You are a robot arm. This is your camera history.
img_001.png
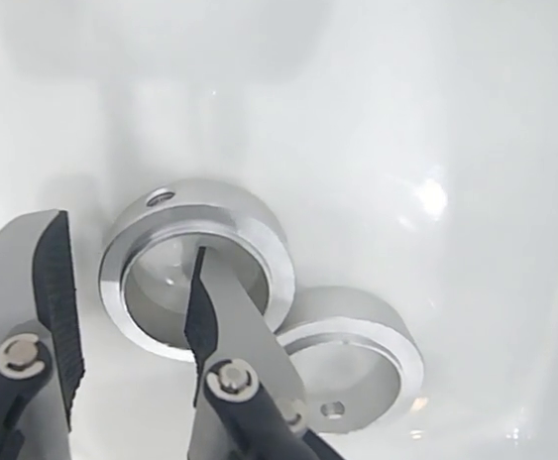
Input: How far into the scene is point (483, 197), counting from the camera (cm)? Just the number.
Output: 13
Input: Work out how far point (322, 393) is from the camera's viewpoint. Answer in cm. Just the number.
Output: 16
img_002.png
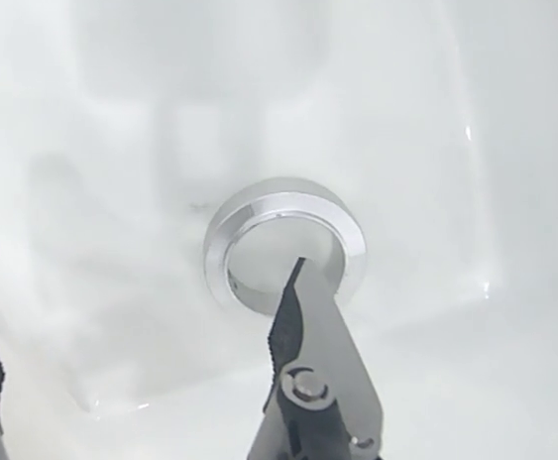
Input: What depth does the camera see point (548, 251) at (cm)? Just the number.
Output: 18
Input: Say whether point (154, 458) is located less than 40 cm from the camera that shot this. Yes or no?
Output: Yes
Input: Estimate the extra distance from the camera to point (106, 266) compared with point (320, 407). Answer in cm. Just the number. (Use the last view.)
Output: 7
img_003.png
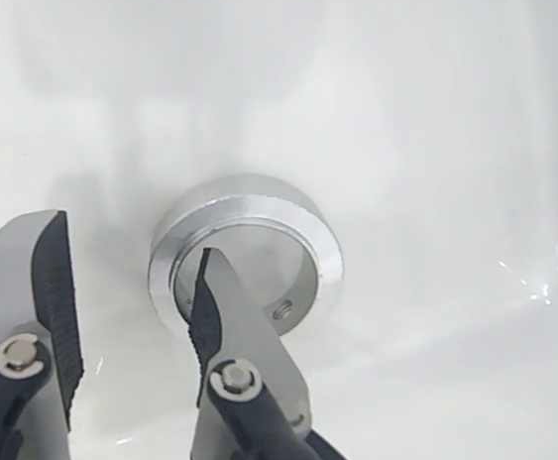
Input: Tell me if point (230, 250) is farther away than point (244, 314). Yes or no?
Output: Yes
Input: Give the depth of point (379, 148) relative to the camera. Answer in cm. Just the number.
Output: 13
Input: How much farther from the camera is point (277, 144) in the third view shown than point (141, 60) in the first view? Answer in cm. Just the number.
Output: 2
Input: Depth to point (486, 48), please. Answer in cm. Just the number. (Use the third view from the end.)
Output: 12
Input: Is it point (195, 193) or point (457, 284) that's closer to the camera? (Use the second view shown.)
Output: point (195, 193)
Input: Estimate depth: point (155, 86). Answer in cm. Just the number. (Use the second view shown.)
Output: 14
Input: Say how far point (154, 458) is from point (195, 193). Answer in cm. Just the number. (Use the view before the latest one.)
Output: 13
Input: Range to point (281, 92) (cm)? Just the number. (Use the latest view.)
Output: 12
